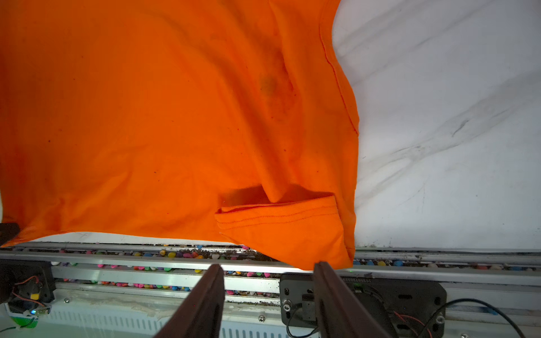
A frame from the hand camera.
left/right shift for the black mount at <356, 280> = 0.115 m right
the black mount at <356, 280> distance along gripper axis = 0.099 m
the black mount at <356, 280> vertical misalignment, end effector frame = 0.150 m down
